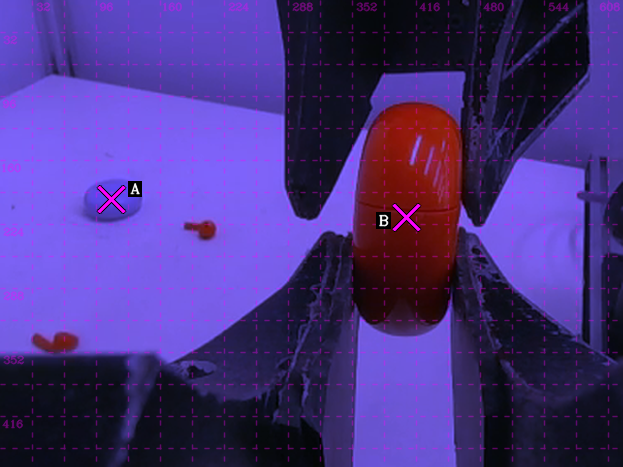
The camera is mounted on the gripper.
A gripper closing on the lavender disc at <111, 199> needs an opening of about 50 millimeters.
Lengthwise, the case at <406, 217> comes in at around 45 millimeters.
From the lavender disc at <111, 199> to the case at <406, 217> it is 542 millimeters.
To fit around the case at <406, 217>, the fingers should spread 20 millimeters.
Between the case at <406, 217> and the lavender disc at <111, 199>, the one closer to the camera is the case.
